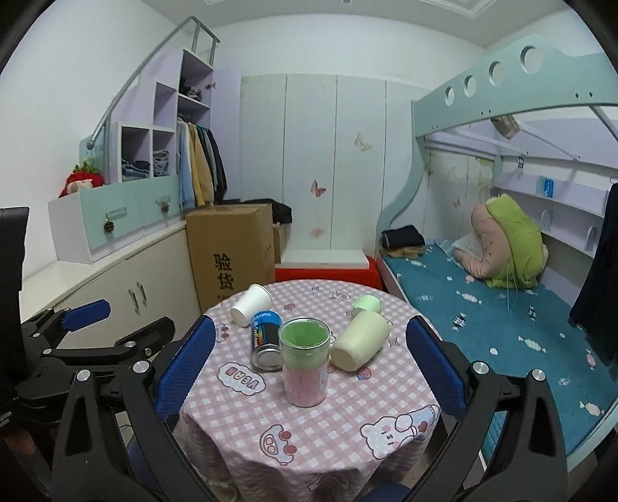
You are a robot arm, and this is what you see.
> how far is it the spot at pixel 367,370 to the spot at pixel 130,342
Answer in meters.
0.382 meters
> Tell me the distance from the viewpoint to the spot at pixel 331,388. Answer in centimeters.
34.4 centimeters
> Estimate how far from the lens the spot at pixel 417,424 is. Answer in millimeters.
253 millimeters
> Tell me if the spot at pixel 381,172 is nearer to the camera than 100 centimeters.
no
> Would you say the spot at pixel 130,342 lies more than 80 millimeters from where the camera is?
yes
